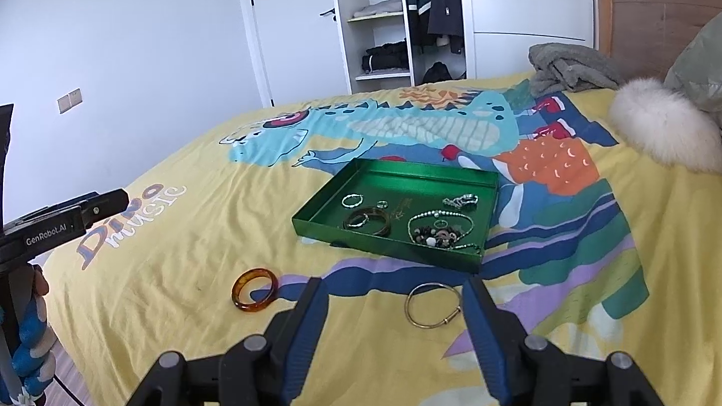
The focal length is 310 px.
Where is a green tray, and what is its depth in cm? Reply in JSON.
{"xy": [414, 188], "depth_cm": 57.5}
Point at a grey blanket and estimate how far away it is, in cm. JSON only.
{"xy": [564, 66], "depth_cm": 73.6}
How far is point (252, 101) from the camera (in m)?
2.49
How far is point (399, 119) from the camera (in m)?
0.90
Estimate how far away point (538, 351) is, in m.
0.07
